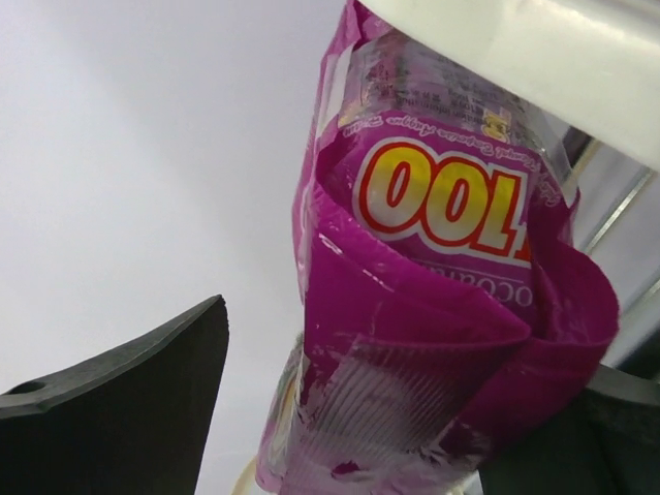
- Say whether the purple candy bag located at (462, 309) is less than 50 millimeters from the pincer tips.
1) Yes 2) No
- 2
